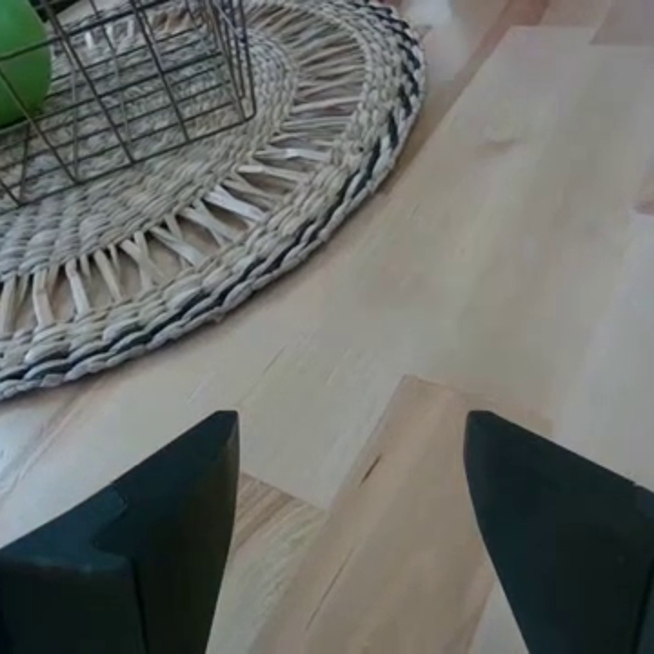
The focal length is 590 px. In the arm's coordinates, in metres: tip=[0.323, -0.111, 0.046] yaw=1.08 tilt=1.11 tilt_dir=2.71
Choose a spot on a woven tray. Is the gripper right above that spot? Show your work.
Woven tray: pixel (29, 300)
Going straight down, the gripper lands at: (364, 534)
Offset right in the picture ≈ -0.120 m
Offset up in the picture ≈ 0.101 m
Picture right, in the arm's axes = (cos(yaw), sin(yaw)) = (cos(1.08), sin(1.08)) = (0.471, 0.882)
Picture up, in the arm's axes = (-sin(yaw), cos(yaw)) = (-0.882, 0.471)
Move = offset right · picture right + offset up · picture up = -0.120 · (0.471, 0.882) + 0.101 · (-0.882, 0.471) = (-0.146, -0.058) m
New position = tip + move = (0.323, -0.111) + (-0.146, -0.058) = (0.177, -0.169) m
Length of the move = √((-0.146)² + (-0.058)²) = 0.157 m
Lined up (within 0.02 m)? 0.157 ≥ 0.02, so no
